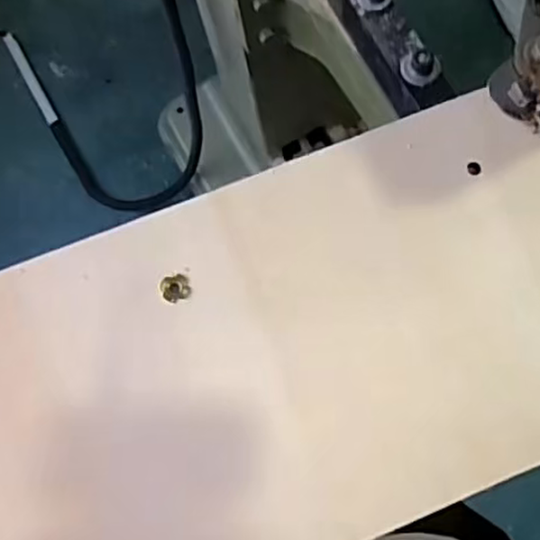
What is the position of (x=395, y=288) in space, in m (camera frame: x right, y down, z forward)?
(0.076, 0.011, 0.401)

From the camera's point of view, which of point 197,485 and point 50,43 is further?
point 50,43

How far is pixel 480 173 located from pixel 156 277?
21.0cm

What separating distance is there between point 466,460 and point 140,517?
0.185 meters

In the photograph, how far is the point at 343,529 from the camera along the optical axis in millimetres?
374

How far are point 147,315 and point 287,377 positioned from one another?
0.089 meters

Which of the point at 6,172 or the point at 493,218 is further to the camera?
the point at 6,172

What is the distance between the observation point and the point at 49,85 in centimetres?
159.8

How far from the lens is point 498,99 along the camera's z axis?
40.3 cm

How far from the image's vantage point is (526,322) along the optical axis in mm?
399

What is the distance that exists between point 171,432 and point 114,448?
0.107ft

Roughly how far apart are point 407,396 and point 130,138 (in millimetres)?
1328

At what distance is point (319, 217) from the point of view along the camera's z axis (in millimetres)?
406

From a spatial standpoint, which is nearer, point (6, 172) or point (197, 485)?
point (197, 485)

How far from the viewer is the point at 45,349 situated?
397 mm

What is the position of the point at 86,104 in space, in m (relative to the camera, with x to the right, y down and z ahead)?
(-0.436, -0.398, 1.610)

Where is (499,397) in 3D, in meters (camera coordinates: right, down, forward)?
(0.135, 0.074, 0.391)

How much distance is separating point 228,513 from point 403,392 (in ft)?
0.392

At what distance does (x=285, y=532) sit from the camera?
0.377 metres

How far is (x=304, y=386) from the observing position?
39.0 centimetres

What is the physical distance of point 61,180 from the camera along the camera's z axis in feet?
5.085
